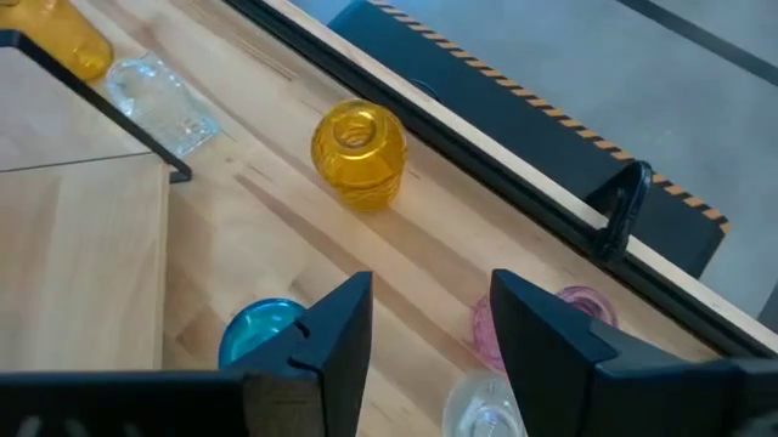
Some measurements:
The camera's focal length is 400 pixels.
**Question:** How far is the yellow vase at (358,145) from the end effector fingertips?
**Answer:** 18.6 centimetres

